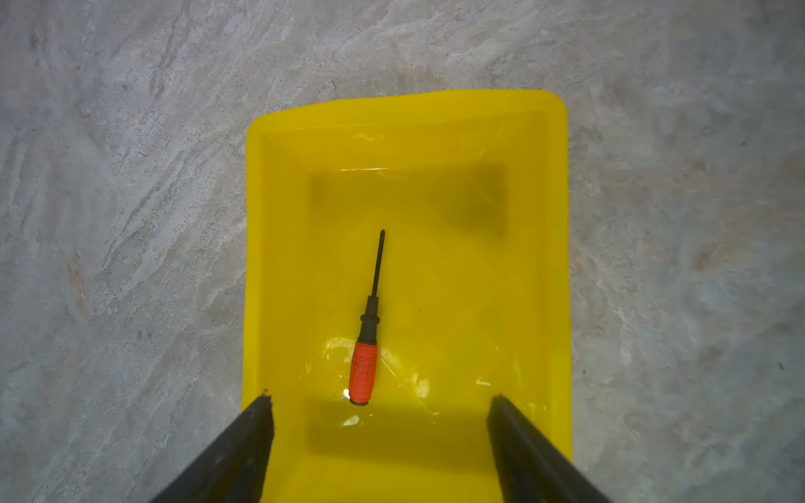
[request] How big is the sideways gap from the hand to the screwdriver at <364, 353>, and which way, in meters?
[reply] 0.01 m left.
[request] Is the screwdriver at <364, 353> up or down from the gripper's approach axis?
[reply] Down.
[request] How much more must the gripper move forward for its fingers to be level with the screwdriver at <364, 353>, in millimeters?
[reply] 95 mm.
